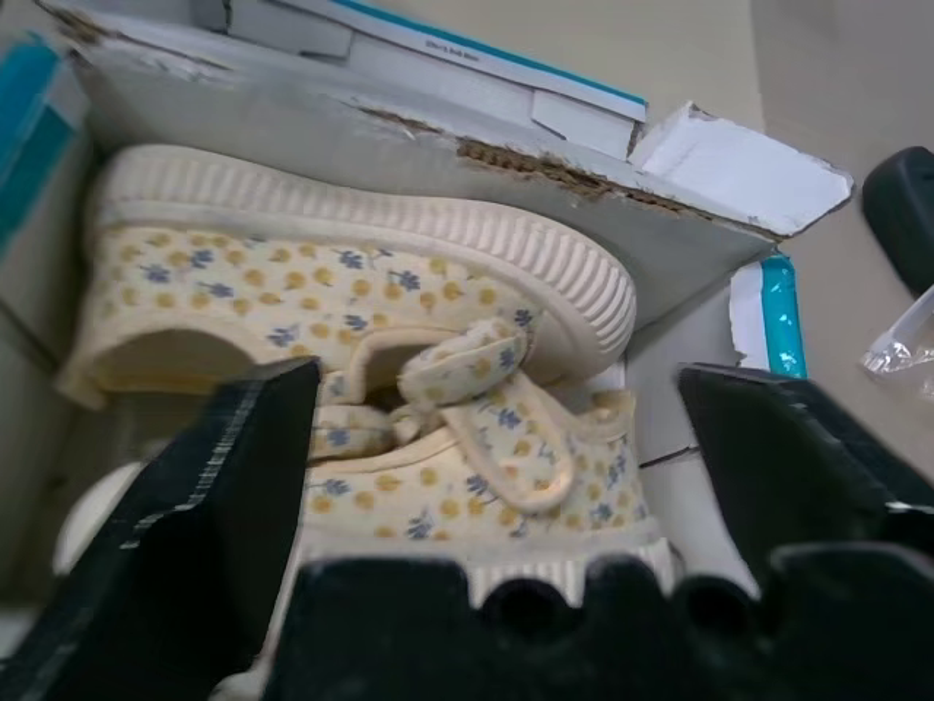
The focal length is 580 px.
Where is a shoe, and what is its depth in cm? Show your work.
Pixel: (235, 263)
Edge pixels: (94, 278), (605, 249)
Span in pixels = sqrt((605 - 94)^2 + (278 - 249)^2) = 512 px
Real span: about 14.1 cm
Depth = focal length * real span / span in pixels = 580 * 14.1 / 512 = 16.0 cm
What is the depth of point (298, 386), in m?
0.090
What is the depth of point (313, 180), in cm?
16.4
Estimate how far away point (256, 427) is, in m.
0.070
